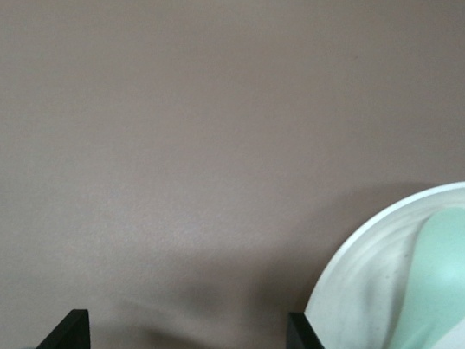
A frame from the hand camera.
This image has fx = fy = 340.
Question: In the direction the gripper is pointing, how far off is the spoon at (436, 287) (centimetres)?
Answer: About 1.4 cm along the axis.

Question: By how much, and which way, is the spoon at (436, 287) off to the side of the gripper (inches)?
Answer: Looks like 5.2 in right.

